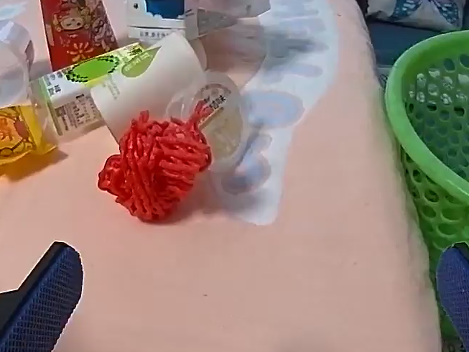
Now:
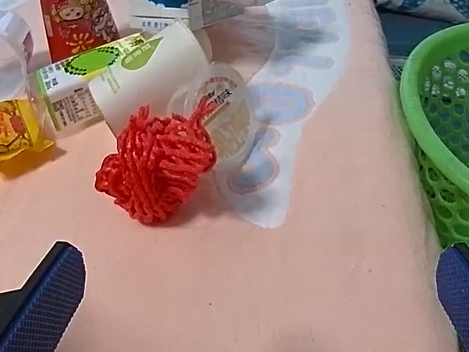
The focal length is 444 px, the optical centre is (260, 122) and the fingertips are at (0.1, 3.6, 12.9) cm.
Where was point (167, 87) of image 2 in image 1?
[165, 93]
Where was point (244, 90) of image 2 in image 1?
[237, 96]
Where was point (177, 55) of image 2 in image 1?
[173, 63]
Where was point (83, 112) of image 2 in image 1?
[84, 117]
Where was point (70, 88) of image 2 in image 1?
[71, 95]
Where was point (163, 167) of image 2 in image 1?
[162, 167]
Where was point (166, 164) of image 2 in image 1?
[165, 164]
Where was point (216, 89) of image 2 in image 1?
[211, 95]
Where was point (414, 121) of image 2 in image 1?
[399, 126]
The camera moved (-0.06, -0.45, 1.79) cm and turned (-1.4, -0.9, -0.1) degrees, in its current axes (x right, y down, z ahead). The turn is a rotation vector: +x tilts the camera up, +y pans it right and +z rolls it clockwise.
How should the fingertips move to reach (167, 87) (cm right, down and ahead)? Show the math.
Same point in image 1: (165, 93)
Lens distortion: small
Corrected for the turn = (165, 93) rotated by (1.4, 0.9, 0.1) degrees = (172, 82)
Disparity in x = 172 - 167 = 5 px, too small to triangulate
Estimated depth ≈ 30.4 cm
Right of the camera = (x - centre x) * depth / focal length = (167 - 260) * 30.4 / 444 = -6.4 cm
Down from the camera = (y - centre y) * depth / focal length = (87 - 122) * 30.4 / 444 = -2.4 cm
Offset = (right, down, depth) - fingertips = (-6.4, -2.4, 30.4) - (0.1, 3.6, 12.9) = (-6.5, -6.0, 17.5) cm
Between the fingers? no
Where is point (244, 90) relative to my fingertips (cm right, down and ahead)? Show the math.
Same point in image 1: (237, 96)
Lens distortion: small
Corrected for the turn = (237, 96) rotated by (1.4, 0.9, 0.1) degrees = (244, 85)
Disparity in y = 85 - 90 = -5 px, too small to triangulate
Estimated depth ≈ 30.5 cm
Right of the camera = (x - centre x) * depth / focal length = (244 - 260) * 30.5 / 444 = -1.1 cm
Down from the camera = (y - centre y) * depth / focal length = (90 - 122) * 30.5 / 444 = -2.2 cm
Offset = (right, down, depth) - fingertips = (-1.1, -2.2, 30.5) - (0.1, 3.6, 12.9) = (-1.2, -5.8, 17.6) cm
Between the fingers? no
